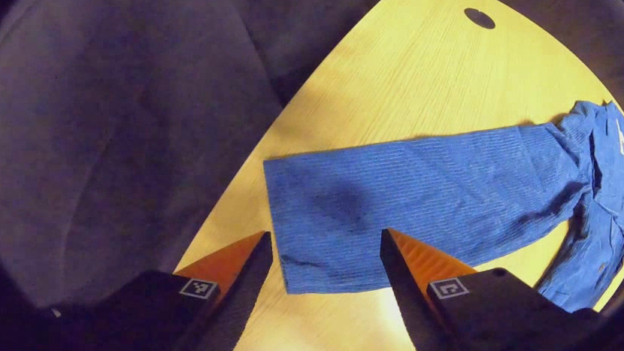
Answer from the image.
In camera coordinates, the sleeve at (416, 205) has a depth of 7.3 in.
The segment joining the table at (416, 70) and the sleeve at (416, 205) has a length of 6.1 in.
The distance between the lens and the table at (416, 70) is 8.2 in.
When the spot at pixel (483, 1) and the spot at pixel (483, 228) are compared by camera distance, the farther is the spot at pixel (483, 1).
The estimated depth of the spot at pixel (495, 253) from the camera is 6.2 in.
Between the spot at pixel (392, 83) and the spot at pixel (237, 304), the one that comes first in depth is the spot at pixel (237, 304).
